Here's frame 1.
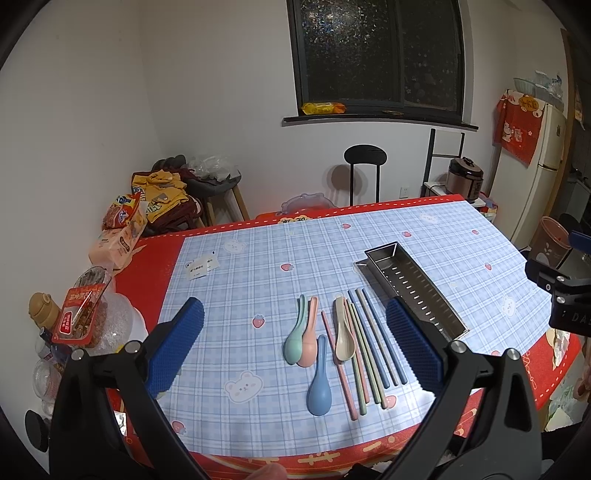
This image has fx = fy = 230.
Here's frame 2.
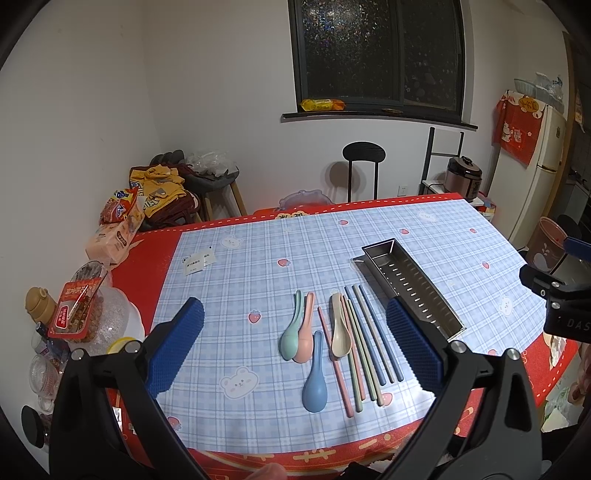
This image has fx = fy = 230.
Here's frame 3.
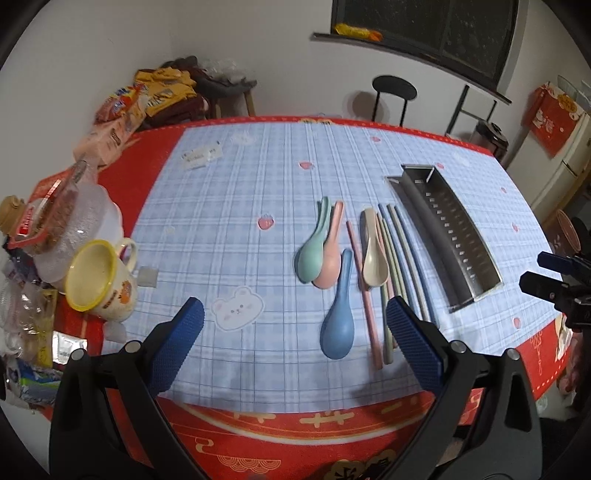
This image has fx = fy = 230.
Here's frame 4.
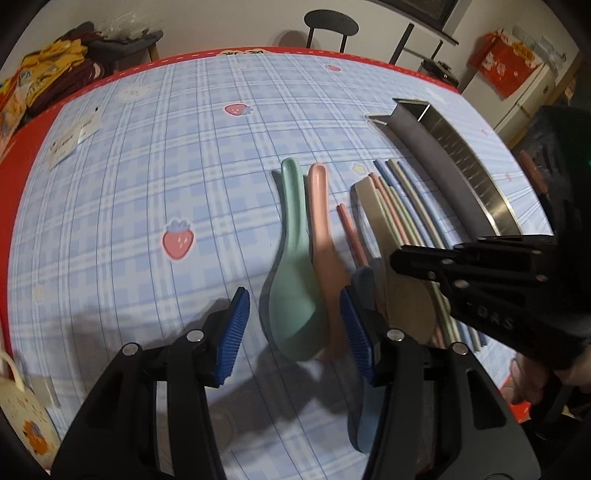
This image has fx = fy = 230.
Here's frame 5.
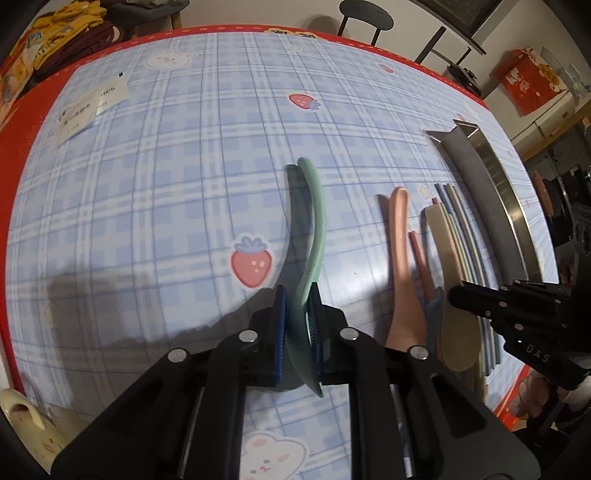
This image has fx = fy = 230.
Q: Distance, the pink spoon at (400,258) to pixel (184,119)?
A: 20.1 cm.
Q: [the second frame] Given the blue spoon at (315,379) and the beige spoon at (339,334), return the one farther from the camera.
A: The beige spoon.
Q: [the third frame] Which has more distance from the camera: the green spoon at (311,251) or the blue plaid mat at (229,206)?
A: The blue plaid mat.
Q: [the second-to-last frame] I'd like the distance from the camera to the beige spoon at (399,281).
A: 15.3 cm.
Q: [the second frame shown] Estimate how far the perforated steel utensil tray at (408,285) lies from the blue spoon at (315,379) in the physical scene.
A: 28.9 cm.
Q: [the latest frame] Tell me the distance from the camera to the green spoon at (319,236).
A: 13.6 cm.
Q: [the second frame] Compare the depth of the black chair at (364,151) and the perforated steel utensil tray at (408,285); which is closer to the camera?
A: The perforated steel utensil tray.
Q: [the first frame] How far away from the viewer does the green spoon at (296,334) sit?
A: 39.1 cm.
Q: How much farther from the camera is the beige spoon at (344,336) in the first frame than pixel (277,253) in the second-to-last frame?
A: 22.8 cm.
